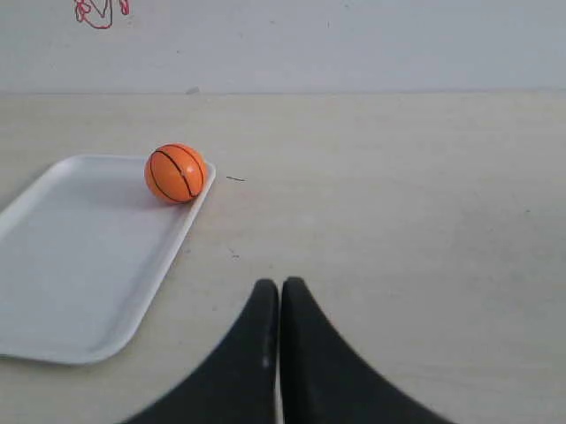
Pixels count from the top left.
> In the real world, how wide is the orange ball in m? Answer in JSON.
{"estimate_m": 0.061}
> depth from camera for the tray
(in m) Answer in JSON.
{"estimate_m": 0.381}
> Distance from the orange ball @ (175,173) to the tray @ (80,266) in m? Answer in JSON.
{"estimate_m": 0.115}
